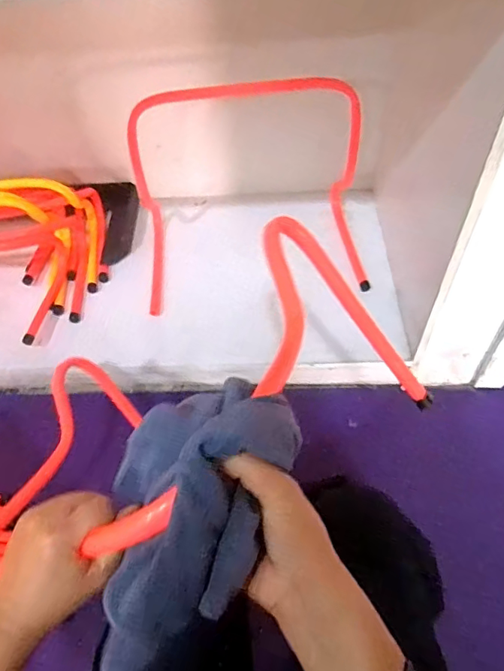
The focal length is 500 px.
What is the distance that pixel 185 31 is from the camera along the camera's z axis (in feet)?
3.617

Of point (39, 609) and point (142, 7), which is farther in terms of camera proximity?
point (142, 7)

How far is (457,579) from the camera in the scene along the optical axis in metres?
0.919

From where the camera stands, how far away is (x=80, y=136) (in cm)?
121.3

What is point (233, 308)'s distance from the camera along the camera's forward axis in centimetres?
112.3

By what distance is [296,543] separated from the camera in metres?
0.328

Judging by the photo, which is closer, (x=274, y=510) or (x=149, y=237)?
(x=274, y=510)

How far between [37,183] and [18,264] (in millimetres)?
201

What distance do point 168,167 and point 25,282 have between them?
439 mm

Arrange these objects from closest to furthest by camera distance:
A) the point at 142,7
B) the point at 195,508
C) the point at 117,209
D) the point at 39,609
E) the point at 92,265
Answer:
the point at 195,508, the point at 39,609, the point at 142,7, the point at 92,265, the point at 117,209

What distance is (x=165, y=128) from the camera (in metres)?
1.147

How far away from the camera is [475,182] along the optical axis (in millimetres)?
677

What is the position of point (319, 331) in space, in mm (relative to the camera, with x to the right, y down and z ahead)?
(140, -8, 1045)

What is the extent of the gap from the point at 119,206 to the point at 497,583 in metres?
1.172

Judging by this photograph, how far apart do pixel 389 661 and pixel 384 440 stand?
0.752 meters

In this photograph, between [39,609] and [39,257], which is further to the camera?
[39,257]

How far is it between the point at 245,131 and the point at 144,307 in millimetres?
494

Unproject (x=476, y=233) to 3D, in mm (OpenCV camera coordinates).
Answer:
(324, -148, 732)

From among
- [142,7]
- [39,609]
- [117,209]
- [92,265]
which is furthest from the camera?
[117,209]

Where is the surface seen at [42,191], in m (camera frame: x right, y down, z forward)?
(-0.473, -0.326, 1.132)

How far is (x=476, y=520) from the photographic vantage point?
0.914 m

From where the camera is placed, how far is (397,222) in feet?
3.597

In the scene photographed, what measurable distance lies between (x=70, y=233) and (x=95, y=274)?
0.138 metres
